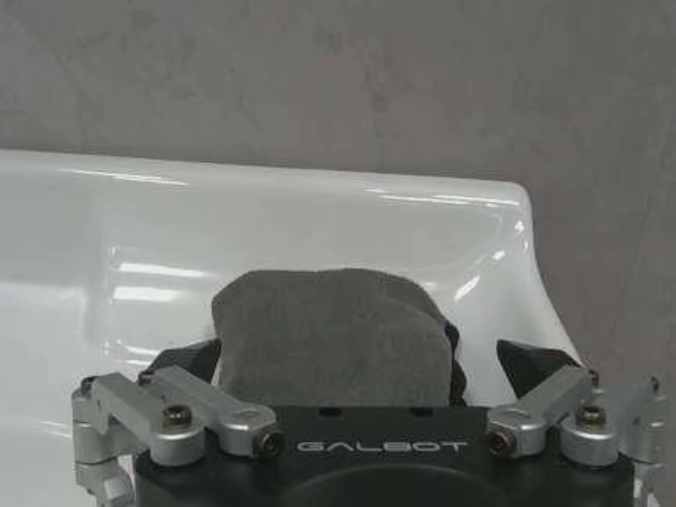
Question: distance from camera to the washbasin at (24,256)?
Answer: Roughly 32.4 cm.

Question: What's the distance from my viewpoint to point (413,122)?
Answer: Roughly 32.6 cm.

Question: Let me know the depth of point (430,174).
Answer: Roughly 34.1 cm.

